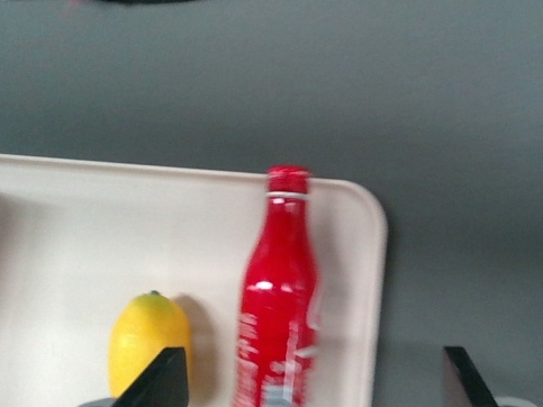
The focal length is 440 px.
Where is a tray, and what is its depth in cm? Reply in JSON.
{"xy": [82, 236], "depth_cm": 33.9}
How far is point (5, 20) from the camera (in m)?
0.370
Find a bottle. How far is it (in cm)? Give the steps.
Pixel: (278, 326)
Endpoints: (239, 317), (319, 322)
Apparent size = √((319 - 239)² + (322 - 317)²) = 80 px
Real size ≈ 5.1 cm
Depth = focal length × real size / apparent size = 440 × 5.1 / 80 = 28.1 cm
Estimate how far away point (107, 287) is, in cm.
33.2
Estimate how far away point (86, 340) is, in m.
0.331
